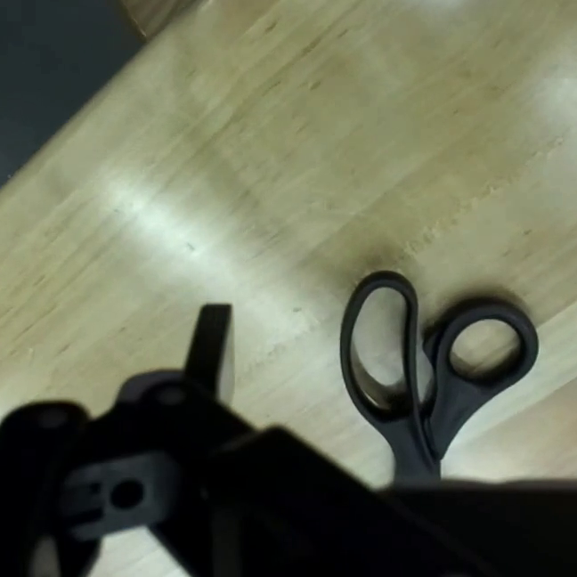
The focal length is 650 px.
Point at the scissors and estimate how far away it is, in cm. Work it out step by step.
Position in the image: (417, 422)
Edges: (347, 302), (475, 411)
Apparent size = √((475 − 347)² + (411 − 302)²) = 168 px
True size ≈ 6.9 cm
Depth = focal length × true size ÷ apparent size = 650 × 6.9 ÷ 168 = 26.7 cm
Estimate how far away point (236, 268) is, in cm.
26.3
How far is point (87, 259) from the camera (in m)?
0.269
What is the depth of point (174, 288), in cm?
26.8
